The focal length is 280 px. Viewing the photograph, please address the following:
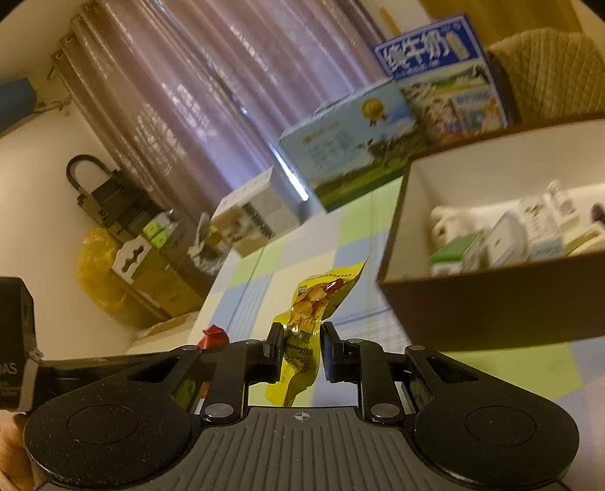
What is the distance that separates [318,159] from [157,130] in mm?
1476

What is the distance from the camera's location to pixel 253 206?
25.33 inches

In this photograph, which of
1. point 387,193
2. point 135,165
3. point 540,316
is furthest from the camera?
point 135,165

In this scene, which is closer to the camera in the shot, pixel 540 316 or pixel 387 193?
pixel 540 316

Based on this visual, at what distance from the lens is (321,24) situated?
1.03m

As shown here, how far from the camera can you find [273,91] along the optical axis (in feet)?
4.32

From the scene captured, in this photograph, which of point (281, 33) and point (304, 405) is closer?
point (304, 405)

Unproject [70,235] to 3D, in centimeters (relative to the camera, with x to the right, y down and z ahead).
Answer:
(-146.9, -17.2, 135.0)

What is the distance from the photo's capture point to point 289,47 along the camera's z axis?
3.784ft

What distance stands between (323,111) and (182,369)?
1.920 feet

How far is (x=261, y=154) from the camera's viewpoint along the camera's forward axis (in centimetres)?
156.0

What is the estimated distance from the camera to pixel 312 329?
0.418 ft

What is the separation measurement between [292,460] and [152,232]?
1.66 meters

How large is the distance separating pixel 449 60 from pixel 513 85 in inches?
7.69

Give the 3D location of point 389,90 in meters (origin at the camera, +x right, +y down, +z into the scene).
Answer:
(0.174, -0.341, 0.466)

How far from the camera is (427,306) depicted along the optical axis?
220mm

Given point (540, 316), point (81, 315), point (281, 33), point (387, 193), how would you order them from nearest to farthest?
point (540, 316) < point (387, 193) < point (281, 33) < point (81, 315)

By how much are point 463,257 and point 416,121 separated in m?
0.43

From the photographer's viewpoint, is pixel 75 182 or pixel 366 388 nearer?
pixel 366 388

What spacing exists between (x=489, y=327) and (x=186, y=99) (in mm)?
1756

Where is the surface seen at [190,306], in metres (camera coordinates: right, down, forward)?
(-0.555, 0.222, 1.328)

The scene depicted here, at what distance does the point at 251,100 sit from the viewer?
1.35 m

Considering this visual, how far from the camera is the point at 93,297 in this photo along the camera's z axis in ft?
4.39
